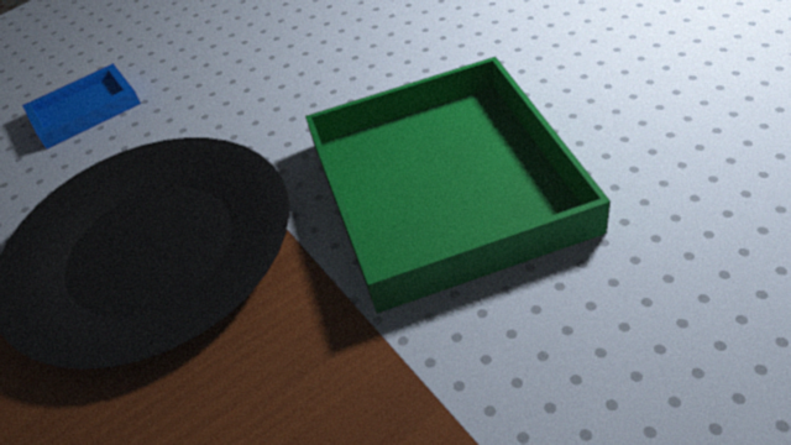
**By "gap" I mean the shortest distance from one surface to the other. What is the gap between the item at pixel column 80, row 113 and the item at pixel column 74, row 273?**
3 inches

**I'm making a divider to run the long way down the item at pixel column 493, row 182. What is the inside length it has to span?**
6 inches

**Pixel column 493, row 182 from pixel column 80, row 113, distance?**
14 inches

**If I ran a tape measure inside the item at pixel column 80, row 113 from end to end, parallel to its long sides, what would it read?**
3 inches

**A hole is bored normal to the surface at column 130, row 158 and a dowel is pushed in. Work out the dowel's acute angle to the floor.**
78 degrees

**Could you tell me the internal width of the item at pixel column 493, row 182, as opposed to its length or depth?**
6 inches

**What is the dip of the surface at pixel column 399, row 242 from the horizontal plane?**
0 degrees

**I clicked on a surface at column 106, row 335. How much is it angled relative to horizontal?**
14 degrees

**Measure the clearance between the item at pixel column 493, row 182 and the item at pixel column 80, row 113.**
7 inches

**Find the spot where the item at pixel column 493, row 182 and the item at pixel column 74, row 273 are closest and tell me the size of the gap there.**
1 inch

